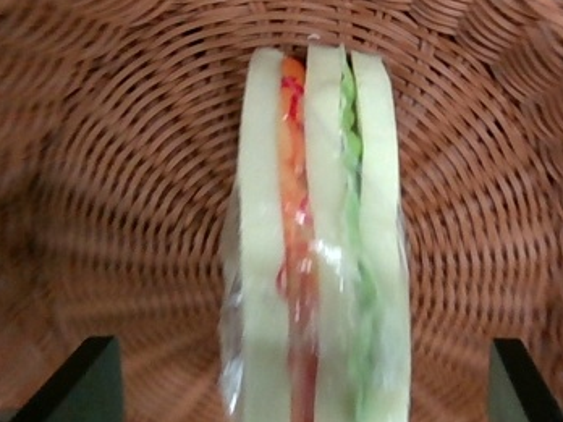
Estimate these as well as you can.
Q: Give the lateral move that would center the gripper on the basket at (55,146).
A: left 11 cm
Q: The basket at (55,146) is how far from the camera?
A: 25 cm
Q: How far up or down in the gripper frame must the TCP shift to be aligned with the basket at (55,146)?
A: up 4 cm
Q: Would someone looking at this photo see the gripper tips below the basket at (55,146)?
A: yes
